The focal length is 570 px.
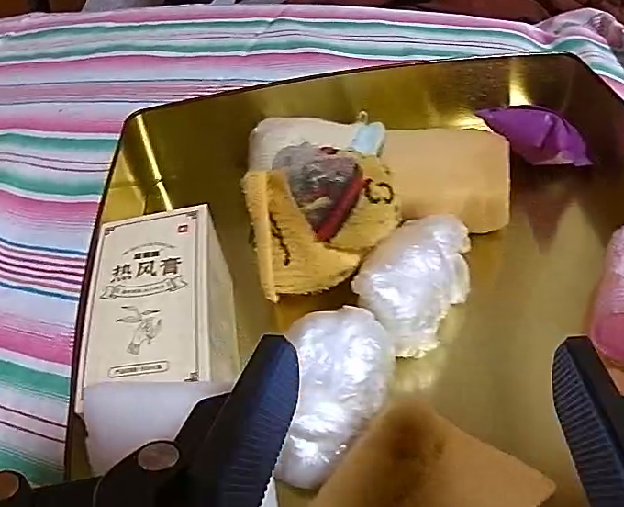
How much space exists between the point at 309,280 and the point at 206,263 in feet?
0.157

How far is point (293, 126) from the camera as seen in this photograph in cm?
29.3

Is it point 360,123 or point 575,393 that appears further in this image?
point 360,123

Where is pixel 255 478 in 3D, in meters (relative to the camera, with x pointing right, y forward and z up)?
(-0.010, 0.088, -0.037)

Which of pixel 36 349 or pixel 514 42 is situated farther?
pixel 514 42

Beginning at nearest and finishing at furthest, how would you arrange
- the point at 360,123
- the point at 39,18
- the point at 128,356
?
the point at 128,356, the point at 360,123, the point at 39,18

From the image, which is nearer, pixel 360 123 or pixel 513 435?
pixel 513 435

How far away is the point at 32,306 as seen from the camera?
0.285 m

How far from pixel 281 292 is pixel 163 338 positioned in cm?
7.0

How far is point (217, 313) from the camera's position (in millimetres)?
219

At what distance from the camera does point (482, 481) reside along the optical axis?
15.7 cm

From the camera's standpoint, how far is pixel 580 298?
0.244 meters

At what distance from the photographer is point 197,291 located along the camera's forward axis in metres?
0.207

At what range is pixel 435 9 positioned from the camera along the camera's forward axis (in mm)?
632

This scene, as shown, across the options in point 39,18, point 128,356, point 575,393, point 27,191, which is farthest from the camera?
point 39,18

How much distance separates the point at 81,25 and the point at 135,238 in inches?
16.34

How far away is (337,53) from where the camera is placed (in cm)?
42.5

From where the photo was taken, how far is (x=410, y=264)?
0.228 m

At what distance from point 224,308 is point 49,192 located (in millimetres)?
190

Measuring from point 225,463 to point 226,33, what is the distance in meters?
0.456

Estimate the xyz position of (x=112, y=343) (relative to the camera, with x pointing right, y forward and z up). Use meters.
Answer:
(-0.073, 0.195, -0.033)

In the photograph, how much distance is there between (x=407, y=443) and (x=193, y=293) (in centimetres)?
9.3

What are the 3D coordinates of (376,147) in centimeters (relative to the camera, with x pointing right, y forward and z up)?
(3.3, 28.3, 5.4)
